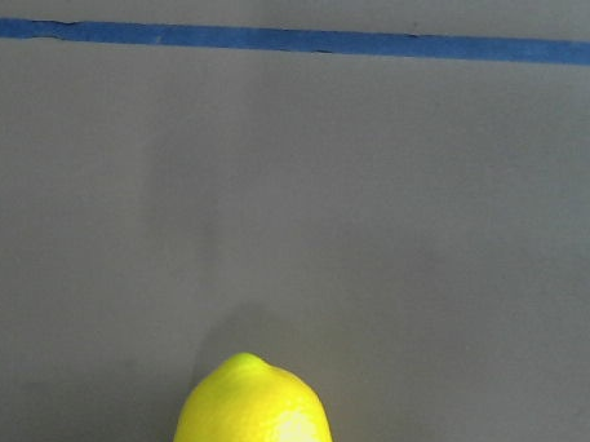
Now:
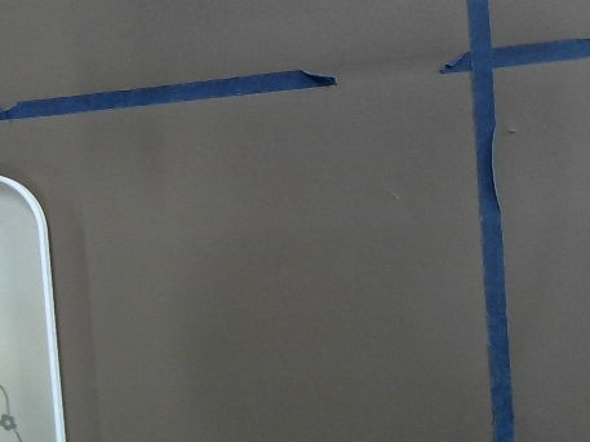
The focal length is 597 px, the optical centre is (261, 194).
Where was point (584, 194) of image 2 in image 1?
[6, 173]
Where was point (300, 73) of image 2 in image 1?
out of view
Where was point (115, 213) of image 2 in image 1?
out of view
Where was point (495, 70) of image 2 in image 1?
out of view
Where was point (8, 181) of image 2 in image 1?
out of view
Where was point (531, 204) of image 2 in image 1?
out of view
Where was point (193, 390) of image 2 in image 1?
out of view
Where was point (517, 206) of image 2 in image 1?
out of view
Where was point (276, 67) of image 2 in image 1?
out of view
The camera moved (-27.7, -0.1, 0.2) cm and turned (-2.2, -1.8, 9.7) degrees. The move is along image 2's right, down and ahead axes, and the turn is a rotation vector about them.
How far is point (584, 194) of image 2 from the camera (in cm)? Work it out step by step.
Match in image 1: (6, 173)
Lens distortion: small
With the camera's turn undone = (6, 173) rotated by (2.2, 1.8, -9.7) degrees = (26, 192)
Parallax in x = 26 - 584 = -558 px
Pixels from centre = 26 - 261 = -235 px
Depth = (focal length · move right - pixels from centre · move ahead) / parallax = (597 · (-27.7) - (-235) · 0.2) / (-558) = (-16536.9 - (-47)) / (-558) = -16489.9 / (-558) = 29.6 cm
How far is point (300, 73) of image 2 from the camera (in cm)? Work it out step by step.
Match in image 1: out of view, so can't triangulate
Depth by eye ≈ 31.8 cm
